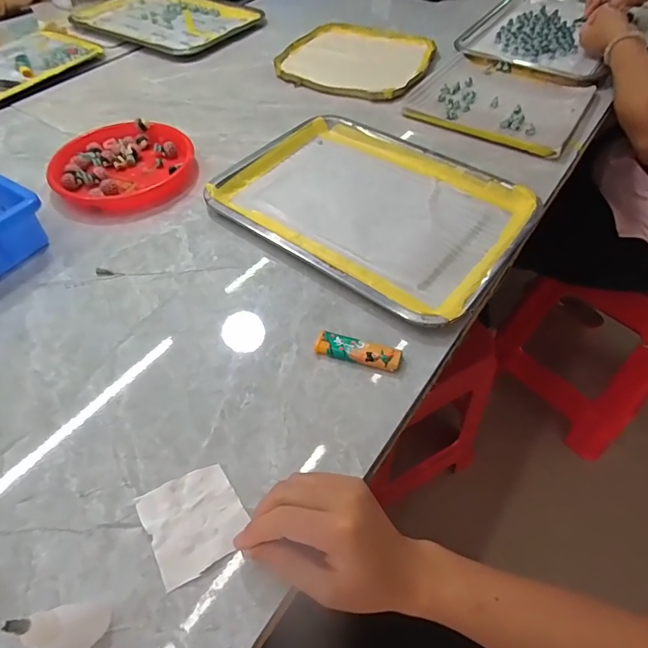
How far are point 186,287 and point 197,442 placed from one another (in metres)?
0.17

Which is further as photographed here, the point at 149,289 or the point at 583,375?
the point at 583,375

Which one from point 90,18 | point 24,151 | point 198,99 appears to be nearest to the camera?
point 24,151

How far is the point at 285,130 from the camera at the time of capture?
63.2 cm

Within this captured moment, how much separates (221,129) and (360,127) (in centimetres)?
21.3

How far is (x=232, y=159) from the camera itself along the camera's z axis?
23.16 inches

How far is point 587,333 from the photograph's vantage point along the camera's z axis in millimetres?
1101

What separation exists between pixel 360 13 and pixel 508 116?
2.192ft

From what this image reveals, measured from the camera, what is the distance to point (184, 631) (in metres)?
0.27

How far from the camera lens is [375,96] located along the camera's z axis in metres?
0.69

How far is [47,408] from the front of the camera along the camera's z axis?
36.8cm

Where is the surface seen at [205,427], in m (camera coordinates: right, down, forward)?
(-0.098, 0.086, 0.357)

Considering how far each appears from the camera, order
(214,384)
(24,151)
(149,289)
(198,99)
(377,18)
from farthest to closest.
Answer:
(377,18), (198,99), (24,151), (149,289), (214,384)

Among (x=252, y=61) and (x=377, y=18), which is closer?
(x=252, y=61)

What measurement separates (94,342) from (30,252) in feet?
0.52

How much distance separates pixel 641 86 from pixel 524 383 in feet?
2.43

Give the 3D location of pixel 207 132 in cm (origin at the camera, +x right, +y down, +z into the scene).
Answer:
(-17.8, -29.2, 65.5)

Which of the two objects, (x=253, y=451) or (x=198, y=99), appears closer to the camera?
(x=253, y=451)

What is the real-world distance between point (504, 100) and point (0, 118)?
0.80 meters

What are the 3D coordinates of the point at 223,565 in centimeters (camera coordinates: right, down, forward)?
(-6.9, 16.6, 29.5)

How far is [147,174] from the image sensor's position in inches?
22.55

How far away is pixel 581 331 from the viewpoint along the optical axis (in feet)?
3.64

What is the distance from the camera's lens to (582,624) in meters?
0.28
